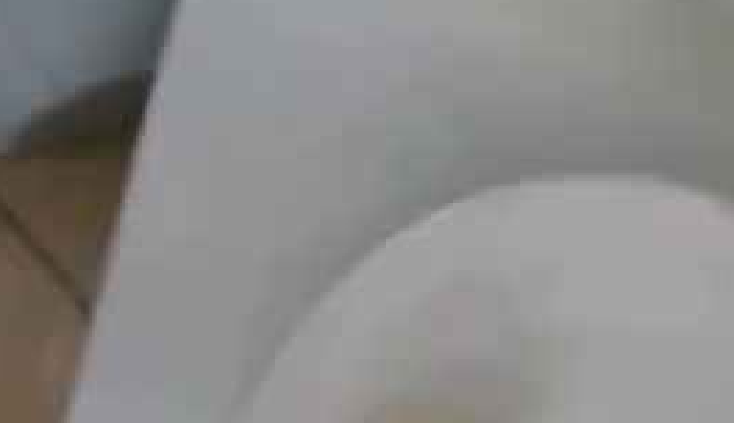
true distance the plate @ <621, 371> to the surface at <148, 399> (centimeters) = 19.8
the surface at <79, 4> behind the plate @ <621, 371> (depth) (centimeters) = 55.1
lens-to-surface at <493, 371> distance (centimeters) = 38.9
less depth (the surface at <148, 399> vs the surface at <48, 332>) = surface at <148, 399>
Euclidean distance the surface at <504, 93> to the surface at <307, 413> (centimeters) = 15.9
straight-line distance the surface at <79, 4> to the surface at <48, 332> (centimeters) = 36.7
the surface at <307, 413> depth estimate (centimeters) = 38.0
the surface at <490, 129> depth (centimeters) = 40.1
